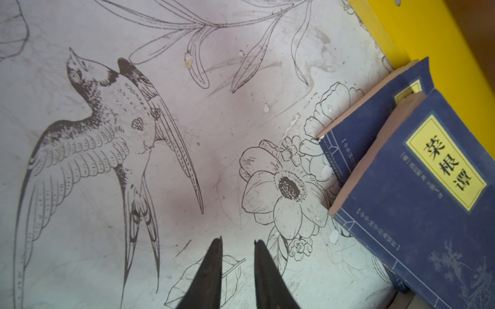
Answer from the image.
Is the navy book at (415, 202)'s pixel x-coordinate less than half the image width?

no

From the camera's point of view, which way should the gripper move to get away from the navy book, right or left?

left

